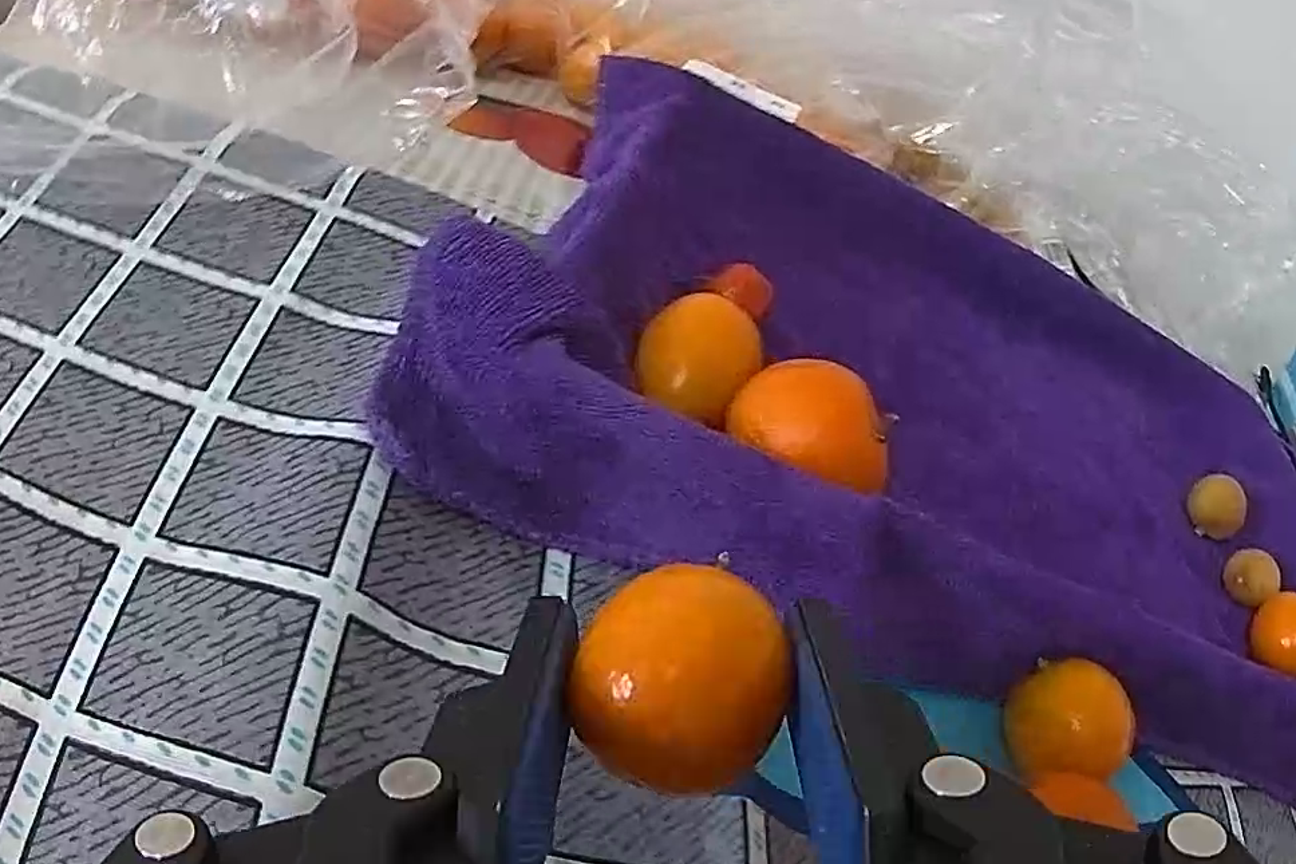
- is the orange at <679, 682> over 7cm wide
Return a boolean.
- false
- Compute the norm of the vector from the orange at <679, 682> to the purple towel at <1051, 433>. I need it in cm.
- 24.2cm
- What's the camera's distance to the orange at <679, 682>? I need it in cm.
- 9.9cm
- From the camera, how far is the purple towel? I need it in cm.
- 29.3cm
